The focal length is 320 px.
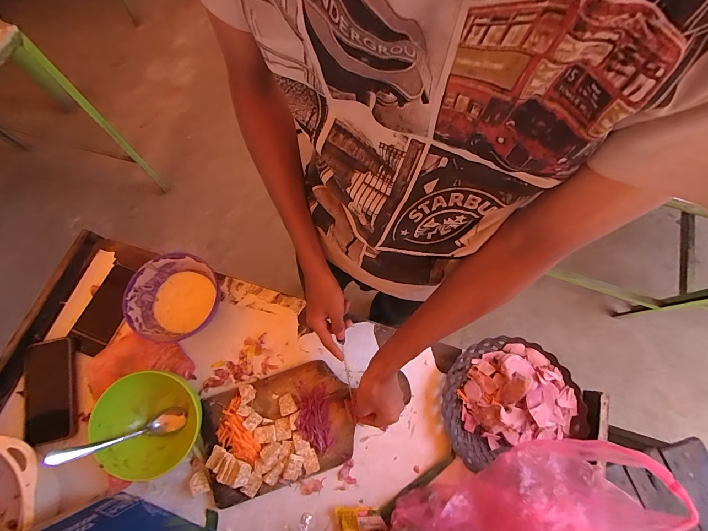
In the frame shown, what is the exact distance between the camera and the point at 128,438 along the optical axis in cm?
50.4

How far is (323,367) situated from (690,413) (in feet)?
4.868

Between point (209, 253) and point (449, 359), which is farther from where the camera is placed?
point (209, 253)

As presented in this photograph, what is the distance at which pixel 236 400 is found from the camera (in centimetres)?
54.5

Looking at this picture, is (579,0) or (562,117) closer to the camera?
(579,0)

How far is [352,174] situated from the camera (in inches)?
12.35

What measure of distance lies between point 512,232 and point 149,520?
626mm

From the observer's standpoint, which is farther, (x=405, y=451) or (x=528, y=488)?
(x=405, y=451)

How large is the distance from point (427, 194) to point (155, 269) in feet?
1.669

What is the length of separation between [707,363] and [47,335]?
6.721 feet

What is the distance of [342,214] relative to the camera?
1.221ft

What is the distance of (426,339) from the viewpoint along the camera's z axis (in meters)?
0.392

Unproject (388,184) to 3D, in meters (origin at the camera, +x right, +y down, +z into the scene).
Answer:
(0.033, -0.076, 0.305)

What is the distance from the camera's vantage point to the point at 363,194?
1.035ft

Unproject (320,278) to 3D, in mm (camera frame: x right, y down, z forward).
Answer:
(-49, 20, 469)

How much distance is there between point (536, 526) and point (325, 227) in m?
0.484

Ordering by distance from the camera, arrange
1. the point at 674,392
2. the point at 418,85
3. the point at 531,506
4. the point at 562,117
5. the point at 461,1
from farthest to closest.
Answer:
the point at 674,392 → the point at 531,506 → the point at 418,85 → the point at 562,117 → the point at 461,1

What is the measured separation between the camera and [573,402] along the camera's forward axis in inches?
21.43

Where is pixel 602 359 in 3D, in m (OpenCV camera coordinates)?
(0.964, 0.367, 1.258)

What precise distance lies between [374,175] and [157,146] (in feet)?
5.356

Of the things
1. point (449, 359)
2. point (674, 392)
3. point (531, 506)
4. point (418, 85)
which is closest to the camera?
point (418, 85)

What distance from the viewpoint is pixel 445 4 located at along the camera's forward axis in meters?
0.154

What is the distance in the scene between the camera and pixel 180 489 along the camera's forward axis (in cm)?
51.3
